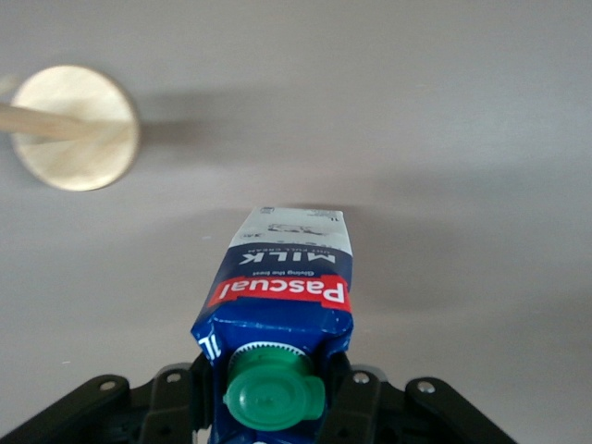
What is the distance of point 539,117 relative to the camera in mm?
373

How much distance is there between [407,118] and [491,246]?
6.68 inches

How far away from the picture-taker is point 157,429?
0.084m

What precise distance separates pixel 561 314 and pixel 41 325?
1.962ft

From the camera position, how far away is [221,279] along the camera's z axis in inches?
6.05

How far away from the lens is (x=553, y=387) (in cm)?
42.5

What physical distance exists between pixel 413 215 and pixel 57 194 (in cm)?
38.4

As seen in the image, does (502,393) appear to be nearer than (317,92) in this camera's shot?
No

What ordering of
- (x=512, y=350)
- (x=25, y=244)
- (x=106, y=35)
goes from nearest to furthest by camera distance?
(x=106, y=35) < (x=25, y=244) < (x=512, y=350)

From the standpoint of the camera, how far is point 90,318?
406 millimetres

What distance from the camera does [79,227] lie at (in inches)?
15.29

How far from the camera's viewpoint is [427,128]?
37.4 centimetres

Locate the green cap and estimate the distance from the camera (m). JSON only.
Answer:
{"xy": [272, 392], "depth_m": 0.122}

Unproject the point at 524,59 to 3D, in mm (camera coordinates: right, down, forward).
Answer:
(231, -170, 363)

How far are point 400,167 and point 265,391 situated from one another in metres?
0.309

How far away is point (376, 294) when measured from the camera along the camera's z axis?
1.326 feet

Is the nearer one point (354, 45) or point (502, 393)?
point (354, 45)

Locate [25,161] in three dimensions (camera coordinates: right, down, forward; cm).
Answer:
(-28.3, -6.7, 36.7)
